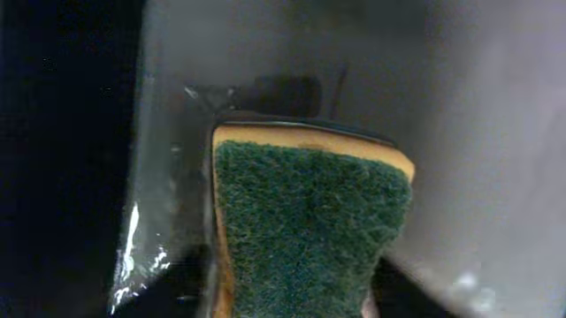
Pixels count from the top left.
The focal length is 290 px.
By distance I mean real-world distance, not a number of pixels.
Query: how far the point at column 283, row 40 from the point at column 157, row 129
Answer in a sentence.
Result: They're about 4.9 cm apart.
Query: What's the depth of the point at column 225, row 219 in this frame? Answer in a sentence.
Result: It's 7.2 cm away.
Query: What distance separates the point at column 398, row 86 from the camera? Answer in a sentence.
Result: The point at column 398, row 86 sits about 9.5 cm away.
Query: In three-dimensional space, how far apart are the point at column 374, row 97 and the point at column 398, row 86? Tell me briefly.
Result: Looks like 0.9 cm.
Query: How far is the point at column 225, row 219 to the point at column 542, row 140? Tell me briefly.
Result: Approximately 11.3 cm.
